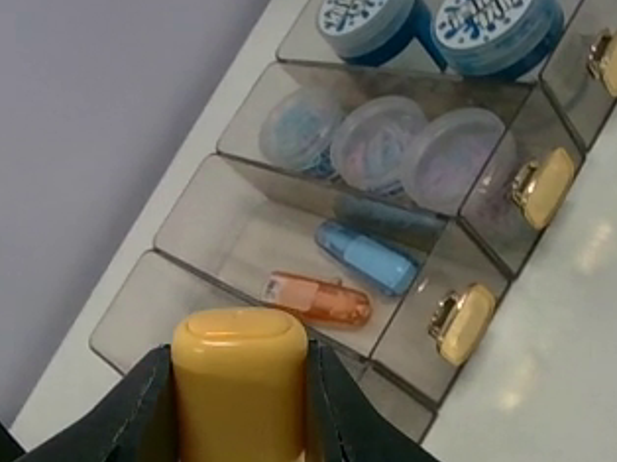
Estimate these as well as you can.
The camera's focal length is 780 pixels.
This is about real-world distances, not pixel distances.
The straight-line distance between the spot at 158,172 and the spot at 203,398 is 59 centimeters.
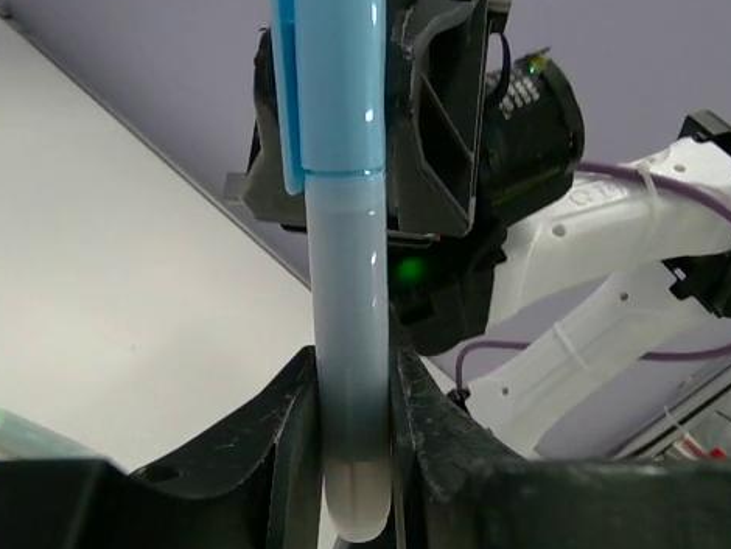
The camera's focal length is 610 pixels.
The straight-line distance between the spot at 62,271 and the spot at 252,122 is 36 centimeters.
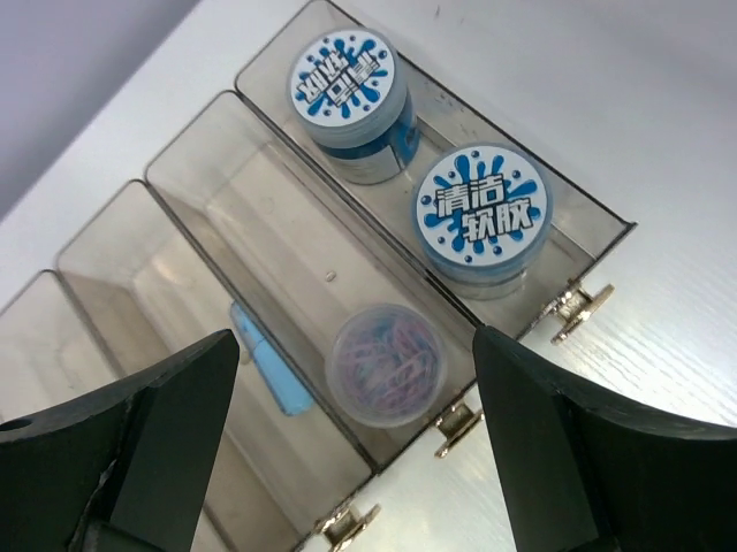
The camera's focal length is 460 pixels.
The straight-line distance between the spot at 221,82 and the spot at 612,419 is 37 centimeters.
